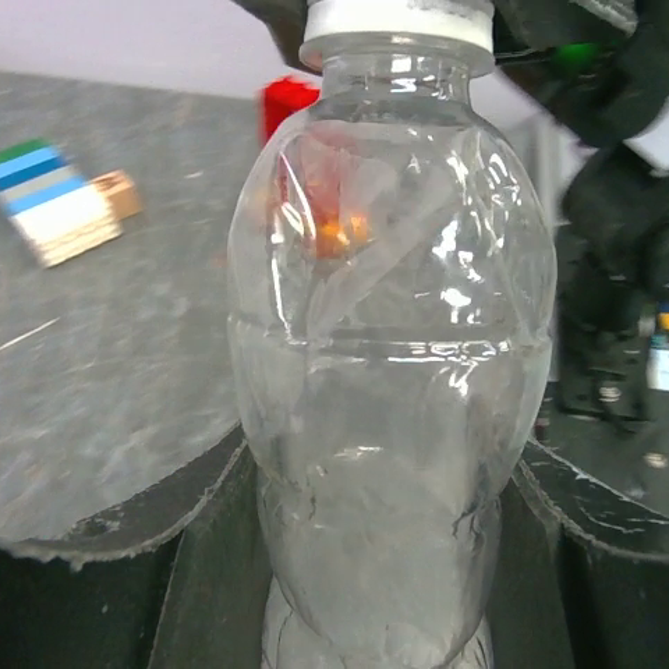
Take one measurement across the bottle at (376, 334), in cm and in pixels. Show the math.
Physical span ≈ 5.0 cm
Edge pixels: (229, 334), (547, 334)
Apparent span = 547 - 229 = 318 px
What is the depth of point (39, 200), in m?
0.504
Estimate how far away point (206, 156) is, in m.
0.603
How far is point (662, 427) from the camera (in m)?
0.420
